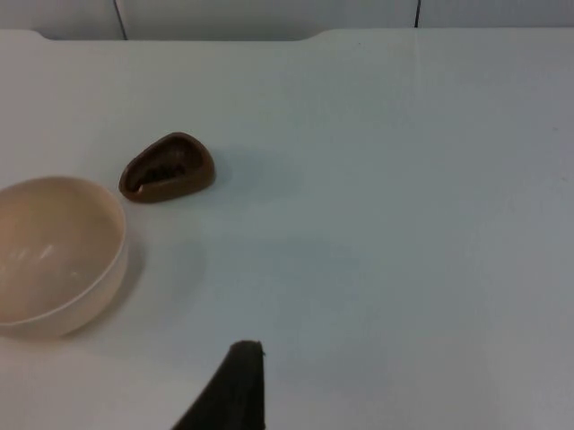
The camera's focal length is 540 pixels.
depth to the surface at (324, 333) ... 43.6 cm
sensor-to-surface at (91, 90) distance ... 67.2 cm
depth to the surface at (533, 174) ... 53.7 cm
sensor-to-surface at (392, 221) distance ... 50.8 cm
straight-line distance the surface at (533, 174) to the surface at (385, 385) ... 27.3 cm
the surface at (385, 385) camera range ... 40.5 cm
